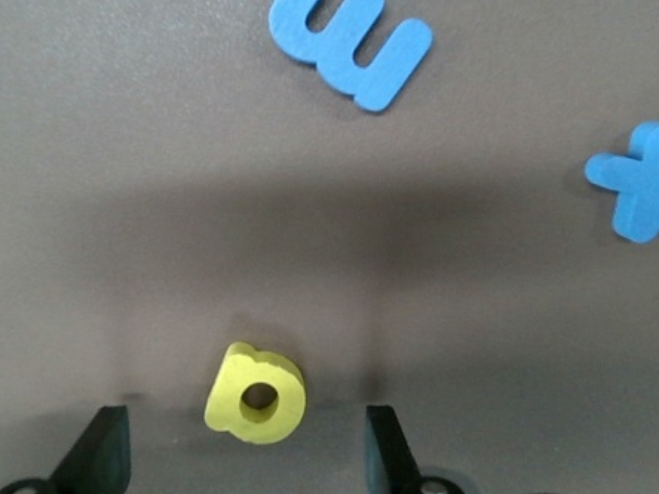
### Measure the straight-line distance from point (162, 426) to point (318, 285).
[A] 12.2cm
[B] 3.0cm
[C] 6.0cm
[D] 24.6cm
[C] 6.0cm

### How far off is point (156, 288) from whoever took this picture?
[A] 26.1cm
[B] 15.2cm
[B] 15.2cm

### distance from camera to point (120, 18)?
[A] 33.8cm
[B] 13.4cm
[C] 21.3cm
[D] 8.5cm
[B] 13.4cm

